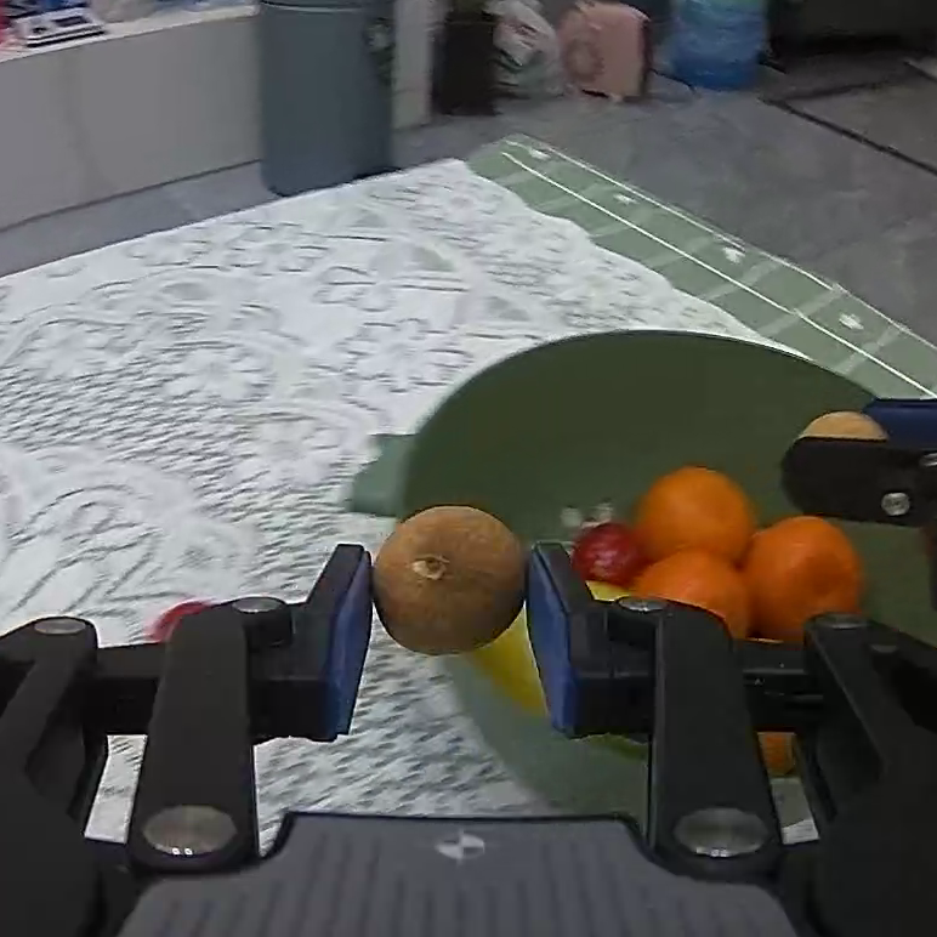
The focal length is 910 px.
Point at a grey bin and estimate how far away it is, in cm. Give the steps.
Position in the image: (325, 75)
Opposite edges: (257, 76), (392, 76)
Apparent size = 392 - 257 = 135 px
Physical size ≈ 23.7 cm
Depth = focal length × physical size / apparent size = 910 × 23.7 / 135 = 159.8 cm
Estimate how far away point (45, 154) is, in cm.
142.7
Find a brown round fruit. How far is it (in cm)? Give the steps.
Position in the image: (450, 578)
Opposite edges: (442, 654), (455, 505)
Apparent size = √((455 - 442)² + (654 - 505)²) = 150 px
Physical size ≈ 2.4 cm
Depth = focal length × physical size / apparent size = 910 × 2.4 / 150 = 14.6 cm
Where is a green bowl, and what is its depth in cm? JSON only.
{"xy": [575, 391], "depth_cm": 33.6}
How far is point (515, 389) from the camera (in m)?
0.32
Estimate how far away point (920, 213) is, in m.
1.75
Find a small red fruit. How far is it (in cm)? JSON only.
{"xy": [605, 549], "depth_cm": 31.8}
